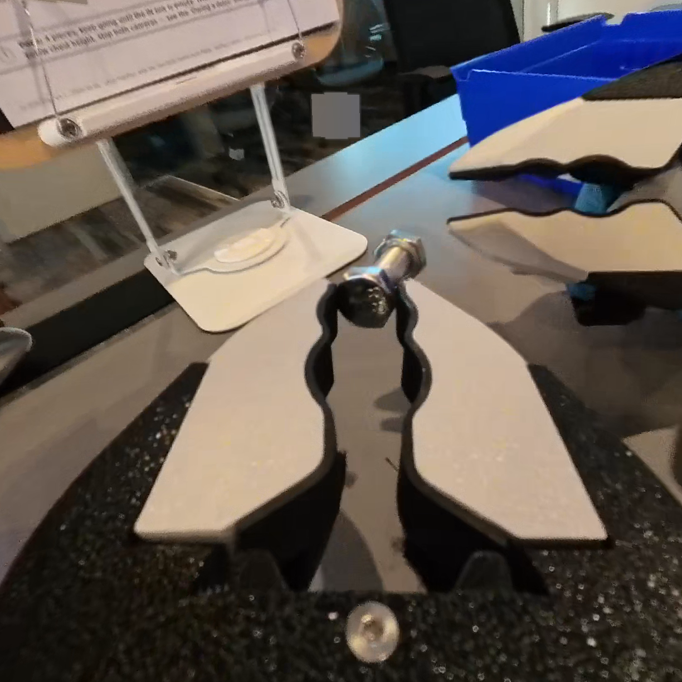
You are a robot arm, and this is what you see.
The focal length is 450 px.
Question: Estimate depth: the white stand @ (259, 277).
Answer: 16.1 in

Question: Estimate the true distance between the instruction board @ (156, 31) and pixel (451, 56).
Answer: 57.2 in

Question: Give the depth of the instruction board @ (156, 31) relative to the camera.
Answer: 12.7 in

